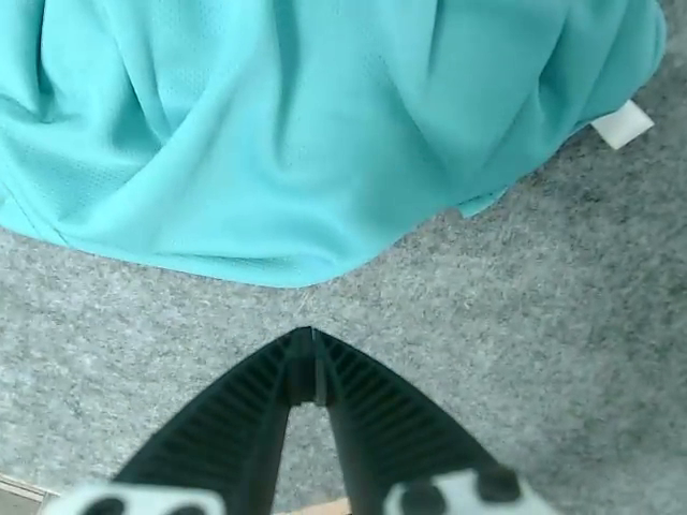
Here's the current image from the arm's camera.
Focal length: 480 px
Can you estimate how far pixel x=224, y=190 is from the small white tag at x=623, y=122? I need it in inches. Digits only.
5.1
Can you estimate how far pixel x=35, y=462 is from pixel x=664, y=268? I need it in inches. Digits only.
11.2
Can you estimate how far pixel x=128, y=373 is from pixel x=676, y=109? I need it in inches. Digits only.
9.1
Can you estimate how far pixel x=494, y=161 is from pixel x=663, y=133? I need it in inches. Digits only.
2.8
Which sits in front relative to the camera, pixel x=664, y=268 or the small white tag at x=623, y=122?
small white tag at x=623, y=122
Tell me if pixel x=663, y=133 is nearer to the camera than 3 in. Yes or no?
no
